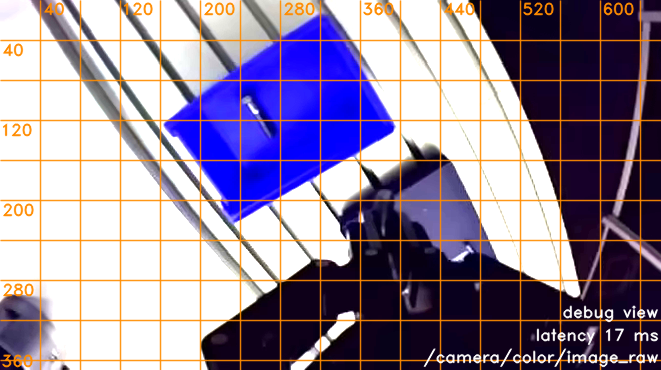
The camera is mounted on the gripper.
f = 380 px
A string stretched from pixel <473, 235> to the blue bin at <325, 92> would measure 21.9 centimeters.
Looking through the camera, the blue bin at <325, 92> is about 33.7 centimeters away.
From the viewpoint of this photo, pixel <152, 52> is 32.5 centimeters away.
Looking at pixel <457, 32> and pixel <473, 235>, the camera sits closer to pixel <457, 32>.
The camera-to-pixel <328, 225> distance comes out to 38.8 centimeters.
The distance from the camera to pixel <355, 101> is 33.7 centimeters.
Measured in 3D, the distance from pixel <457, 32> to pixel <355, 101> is 12.3 centimeters.
